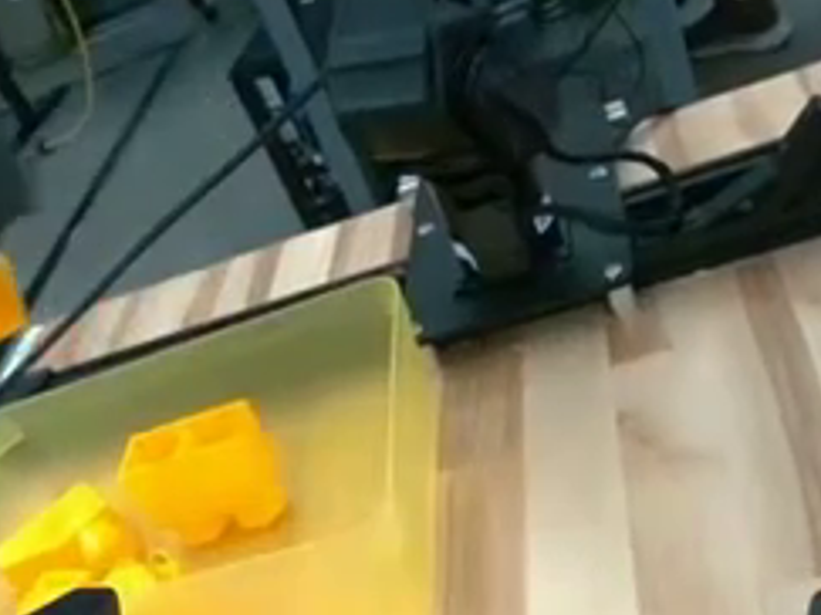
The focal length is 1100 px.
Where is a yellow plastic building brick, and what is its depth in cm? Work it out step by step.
Pixel: (201, 464)
Endpoints: (134, 505), (274, 454)
Span in the image = sqrt((274 - 134)^2 + (505 - 454)^2) = 149 px
Actual span: about 7.1 cm
Depth = focal length * actual span / span in the image = 1100 * 7.1 / 149 = 52.4 cm
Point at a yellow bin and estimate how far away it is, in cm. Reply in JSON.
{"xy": [305, 593], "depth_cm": 43.3}
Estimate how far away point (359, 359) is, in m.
0.59
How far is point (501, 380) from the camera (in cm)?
55.8
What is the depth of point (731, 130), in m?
0.65
